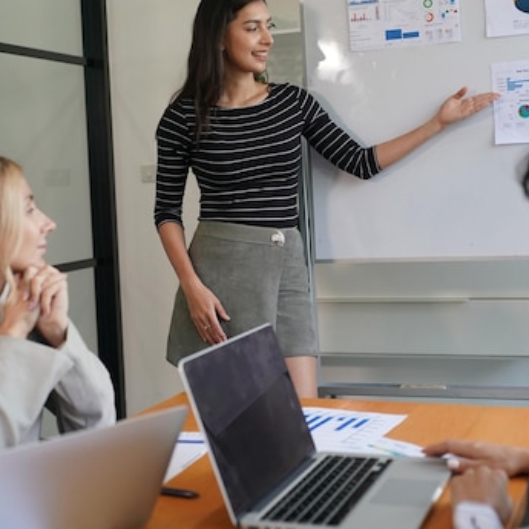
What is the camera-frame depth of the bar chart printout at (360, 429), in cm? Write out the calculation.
Opposite edges: (302, 410), (404, 419)
True size across the line of sight ≈ 18.1 cm
Size in the image = sqrt((404 - 302)^2 + (419 - 410)^2) = 102 px
Focal length ≈ 880 px
Distance from the camera = focal length * true size / size in the image = 880 * 18.1 / 102 = 156.2 cm
